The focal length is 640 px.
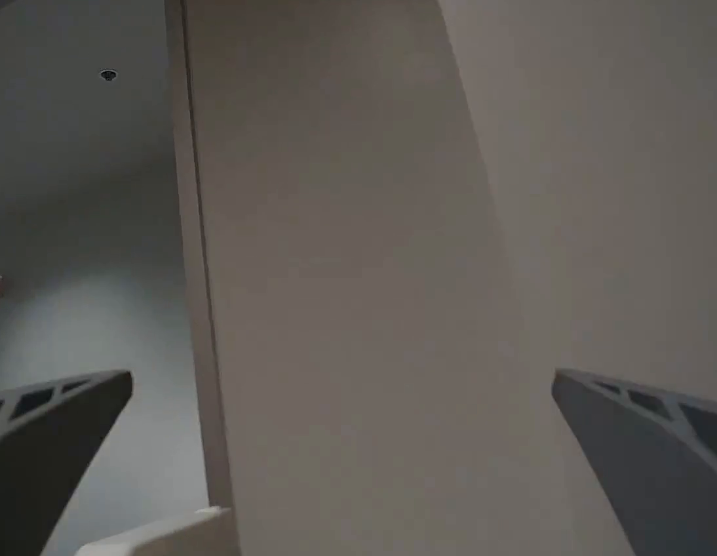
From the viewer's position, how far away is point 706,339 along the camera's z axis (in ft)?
1.37

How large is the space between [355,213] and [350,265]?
0.07 meters

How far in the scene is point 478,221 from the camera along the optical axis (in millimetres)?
740

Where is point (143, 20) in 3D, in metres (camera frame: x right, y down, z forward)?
(-0.726, -0.859, 2.027)

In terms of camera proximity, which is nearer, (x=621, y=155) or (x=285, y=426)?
(x=621, y=155)

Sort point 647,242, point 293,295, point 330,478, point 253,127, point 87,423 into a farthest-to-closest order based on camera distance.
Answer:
point 253,127
point 293,295
point 330,478
point 647,242
point 87,423

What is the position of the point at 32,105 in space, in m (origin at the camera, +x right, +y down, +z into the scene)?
(-1.311, -0.673, 2.405)

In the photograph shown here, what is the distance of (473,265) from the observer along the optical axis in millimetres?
736

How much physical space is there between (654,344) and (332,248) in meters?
0.45

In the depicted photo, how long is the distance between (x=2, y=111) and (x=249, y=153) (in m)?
2.06

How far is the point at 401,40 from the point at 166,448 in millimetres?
2308

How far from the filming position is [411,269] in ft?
2.50

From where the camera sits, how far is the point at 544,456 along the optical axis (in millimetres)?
680

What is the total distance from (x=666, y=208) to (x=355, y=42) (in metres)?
0.53

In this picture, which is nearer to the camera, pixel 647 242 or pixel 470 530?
pixel 647 242

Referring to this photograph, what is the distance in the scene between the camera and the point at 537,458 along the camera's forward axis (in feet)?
2.23

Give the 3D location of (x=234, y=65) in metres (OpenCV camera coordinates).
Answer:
(-0.185, -0.314, 0.922)

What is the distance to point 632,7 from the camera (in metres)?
0.47

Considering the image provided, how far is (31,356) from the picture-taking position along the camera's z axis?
120.76 inches

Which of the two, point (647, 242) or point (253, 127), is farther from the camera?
point (253, 127)

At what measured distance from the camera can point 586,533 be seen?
0.43 m

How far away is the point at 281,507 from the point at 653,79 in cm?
62.4

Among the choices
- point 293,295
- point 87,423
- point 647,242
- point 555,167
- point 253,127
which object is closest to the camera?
point 87,423
